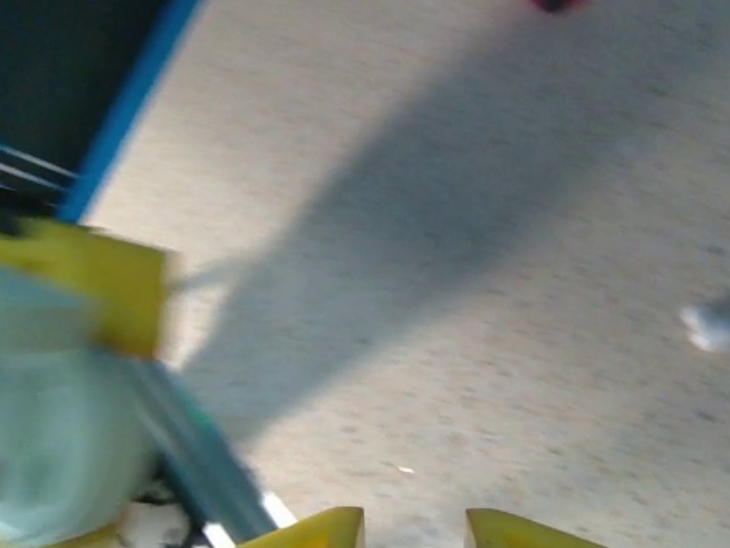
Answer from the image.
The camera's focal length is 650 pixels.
Along the camera's viewing axis, point (x=560, y=214) is 0.34 meters out.
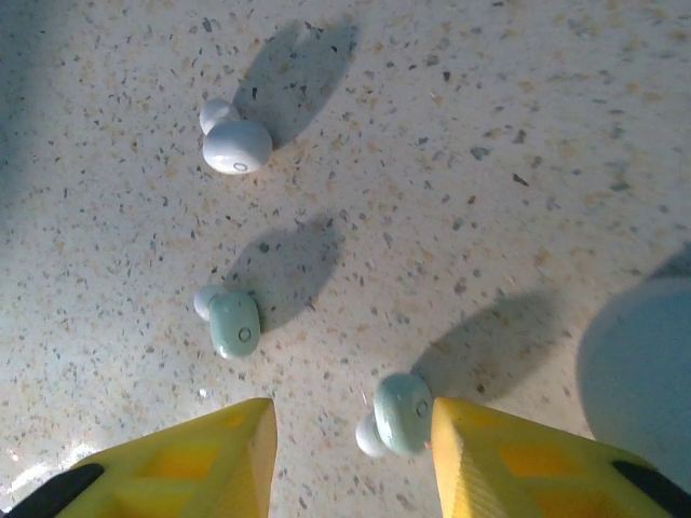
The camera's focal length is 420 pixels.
Along the camera's viewing axis, point (x=544, y=334) is 0.10 meters out.
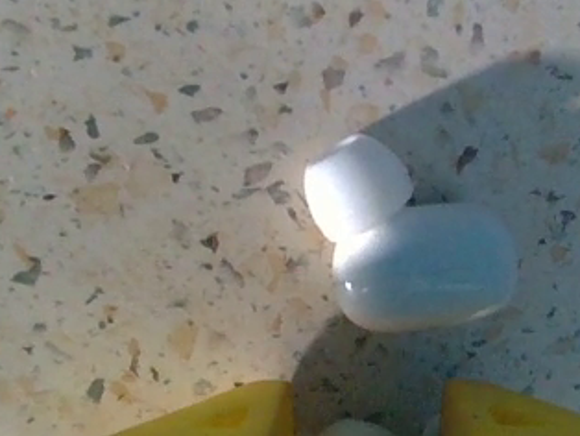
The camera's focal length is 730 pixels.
Along the camera's viewing axis, point (x=47, y=87) is 0.08 meters out.
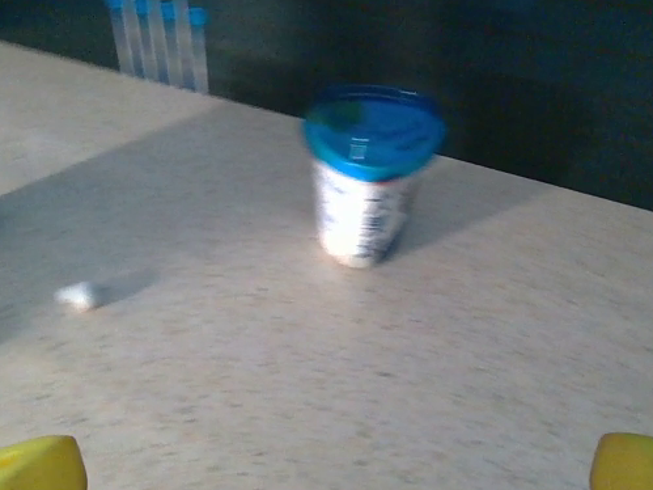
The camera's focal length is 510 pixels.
Along the camera's viewing axis, point (x=467, y=284) is 0.38 meters out.
